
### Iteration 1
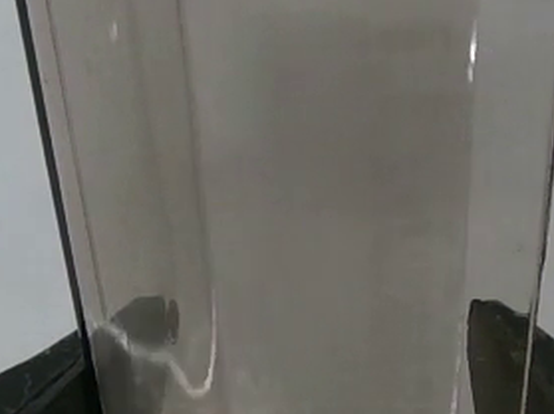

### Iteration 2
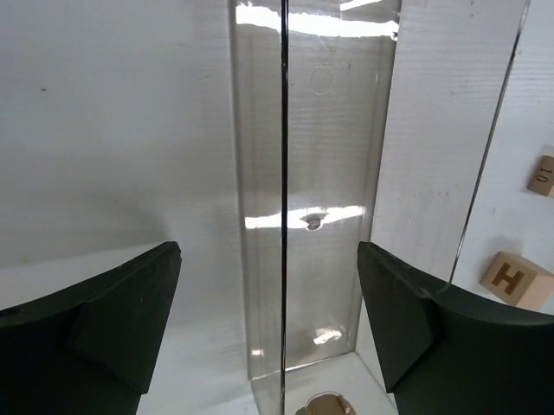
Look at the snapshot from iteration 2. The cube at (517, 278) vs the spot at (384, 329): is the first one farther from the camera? yes
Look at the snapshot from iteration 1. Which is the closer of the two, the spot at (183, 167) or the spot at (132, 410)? the spot at (132, 410)
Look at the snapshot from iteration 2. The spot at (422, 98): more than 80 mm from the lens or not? yes
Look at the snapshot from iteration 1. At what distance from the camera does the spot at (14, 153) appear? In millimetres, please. 264 mm
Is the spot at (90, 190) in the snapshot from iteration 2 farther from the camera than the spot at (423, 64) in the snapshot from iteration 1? no
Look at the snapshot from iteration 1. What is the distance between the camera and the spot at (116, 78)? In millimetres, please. 159 mm
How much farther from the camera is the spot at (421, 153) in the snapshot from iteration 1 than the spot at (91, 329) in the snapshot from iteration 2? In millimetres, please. 95 mm
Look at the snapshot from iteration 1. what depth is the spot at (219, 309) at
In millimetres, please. 183 mm
